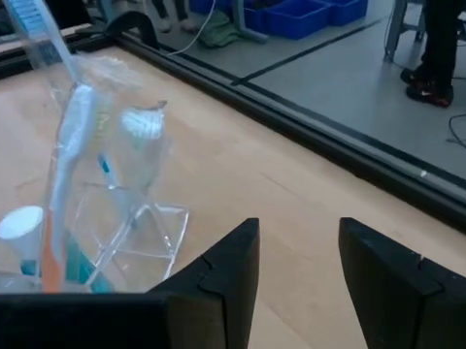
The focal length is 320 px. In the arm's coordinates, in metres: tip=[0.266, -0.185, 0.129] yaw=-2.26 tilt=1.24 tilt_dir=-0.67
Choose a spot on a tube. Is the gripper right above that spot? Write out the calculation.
Tube: at (21, 227)
Going straight down, the gripper lands: below the picture
Offset right in the picture: about -0.140 m
Offset up in the picture: about 0.033 m
Picture right, in the arm's axes = (cos(yaw), sin(yaw)) = (cos(-2.26), sin(-2.26)) = (-0.636, -0.772)
Picture up, in the arm's axes = (-sin(yaw), cos(yaw)) = (0.772, -0.636)
Move = offset right * picture right + offset up * picture up = -0.140 * (-0.636, -0.772) + 0.033 * (0.772, -0.636) = (0.115, 0.087) m
Goal = tip + move = (0.266, -0.185) + (0.115, 0.087) = (0.381, -0.098) m
Length of the move = sqrt(0.115^2 + 0.087^2) = 0.144 m
Lined up (within 0.02 m)? 0.144 >= 0.02, so no
